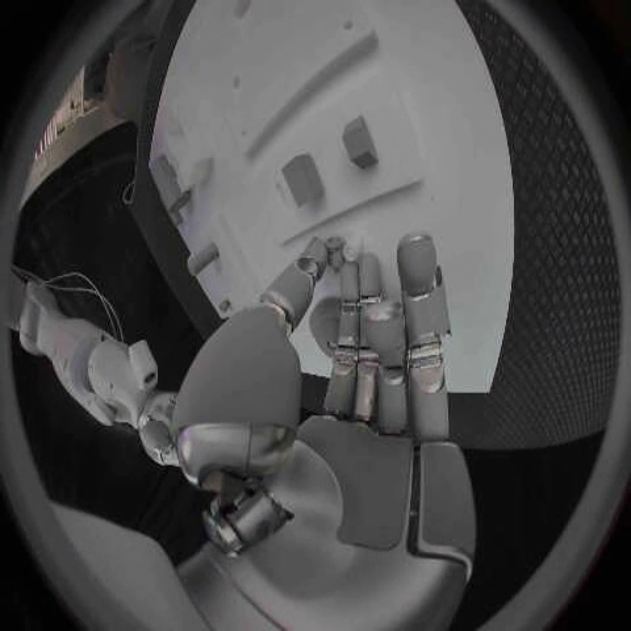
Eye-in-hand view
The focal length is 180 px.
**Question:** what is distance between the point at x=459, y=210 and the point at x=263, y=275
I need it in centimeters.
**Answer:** 17

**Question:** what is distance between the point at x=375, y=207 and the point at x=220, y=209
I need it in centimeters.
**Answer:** 15

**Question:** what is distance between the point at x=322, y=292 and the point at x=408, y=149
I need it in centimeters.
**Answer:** 11

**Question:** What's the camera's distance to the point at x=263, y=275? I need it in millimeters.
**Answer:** 182

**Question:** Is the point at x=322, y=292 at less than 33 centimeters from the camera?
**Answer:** Yep.

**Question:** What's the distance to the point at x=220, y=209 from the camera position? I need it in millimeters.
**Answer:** 160

